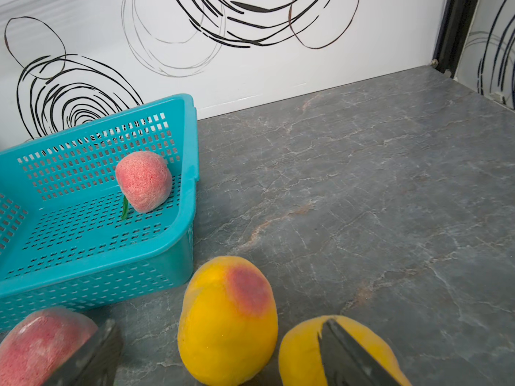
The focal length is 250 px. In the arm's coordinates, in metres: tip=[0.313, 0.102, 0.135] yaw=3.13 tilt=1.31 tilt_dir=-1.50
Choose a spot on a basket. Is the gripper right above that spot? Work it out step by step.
Basket: at (25, 242)
Going straight down, the gripper lands at: (268, 365)
Gap right in the picture: about -0.359 m
Gap up in the picture: about 0.167 m
Picture right, in the arm's axes = (cos(yaw), sin(yaw)) = (cos(3.13), sin(3.13)) = (-1.000, 0.012)
Picture up, in the arm's axes = (-sin(yaw), cos(yaw)) = (-0.012, -1.000)
Move = gap right * picture right + gap up * picture up = -0.359 * (-1.000, 0.012) + 0.167 * (-0.012, -1.000) = (0.357, -0.171) m
Target = tip + move = (0.313, 0.102) + (0.357, -0.171) = (0.670, -0.069) m
Distance to move = sqrt(0.357^2 + (-0.171)^2) = 0.396 m
Lined up (within 0.02 m)? 0.396 >= 0.02, so no
